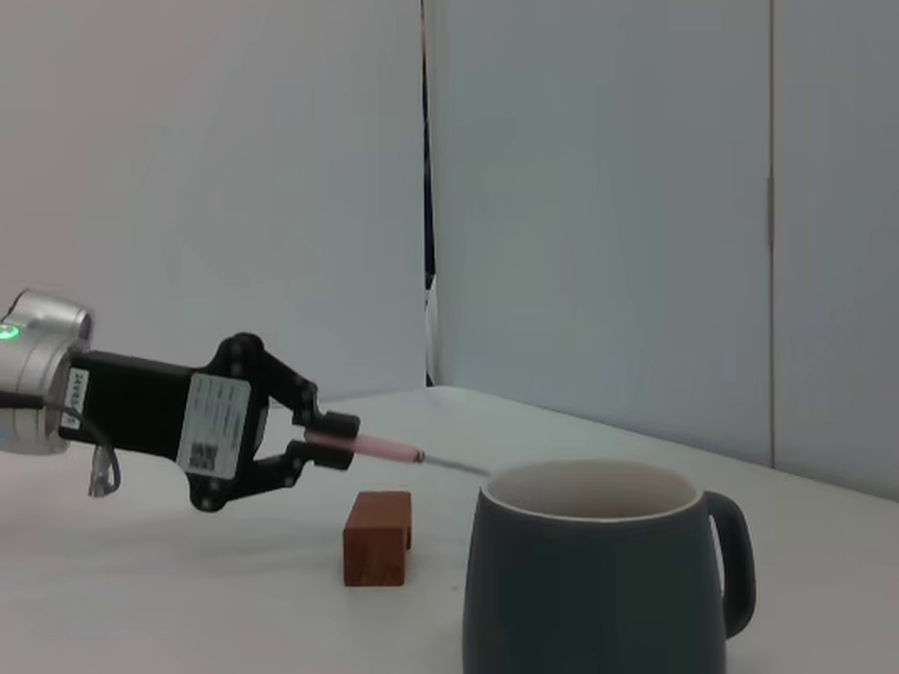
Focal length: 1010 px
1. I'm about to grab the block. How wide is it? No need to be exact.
3 centimetres.
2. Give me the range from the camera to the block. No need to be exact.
49 centimetres.
